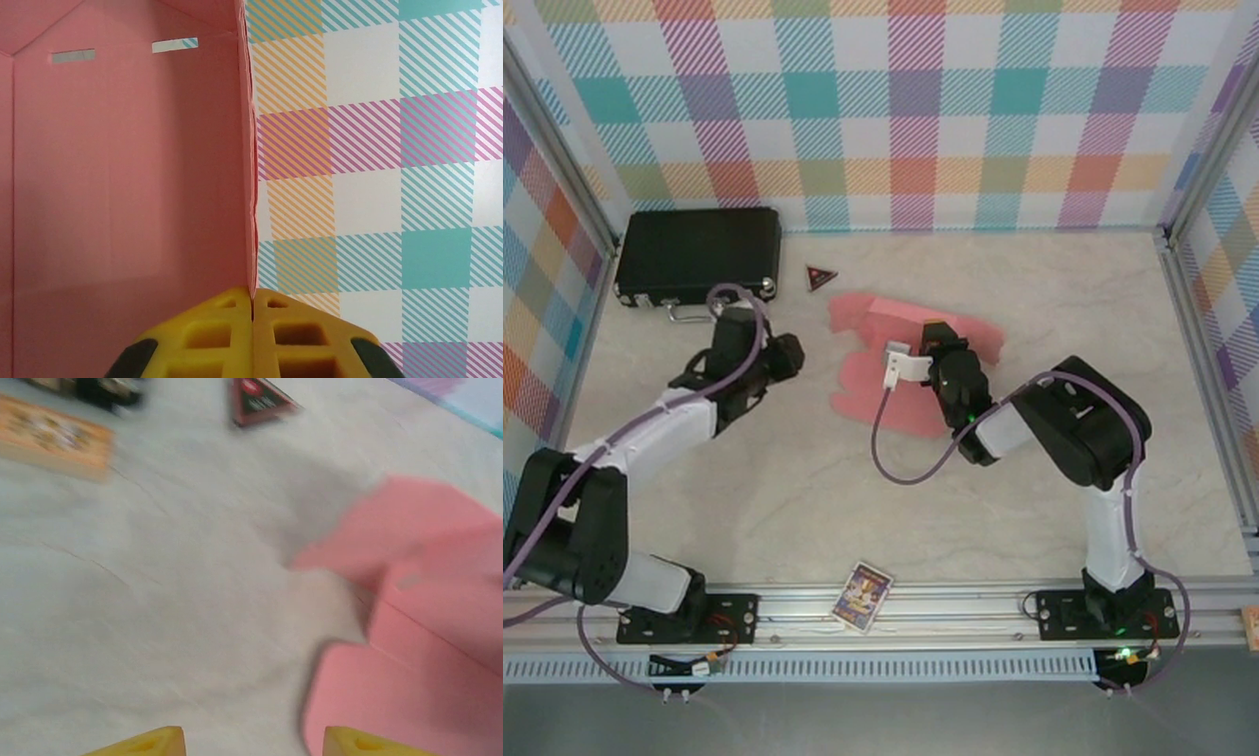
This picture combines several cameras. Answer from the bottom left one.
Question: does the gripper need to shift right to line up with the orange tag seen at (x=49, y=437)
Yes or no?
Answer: no

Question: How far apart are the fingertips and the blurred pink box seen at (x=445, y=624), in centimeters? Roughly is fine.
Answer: Estimated at 23cm.

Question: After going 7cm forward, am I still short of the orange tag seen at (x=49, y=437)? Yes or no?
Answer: yes

